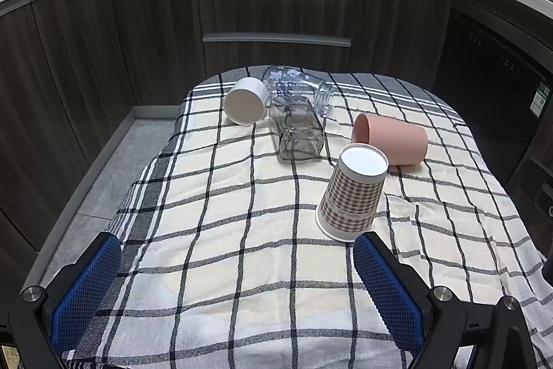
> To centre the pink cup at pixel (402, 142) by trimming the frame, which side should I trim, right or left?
Left
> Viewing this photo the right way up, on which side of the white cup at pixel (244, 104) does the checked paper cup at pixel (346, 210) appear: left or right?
Right
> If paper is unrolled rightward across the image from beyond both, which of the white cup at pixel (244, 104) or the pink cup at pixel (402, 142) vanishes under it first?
The white cup
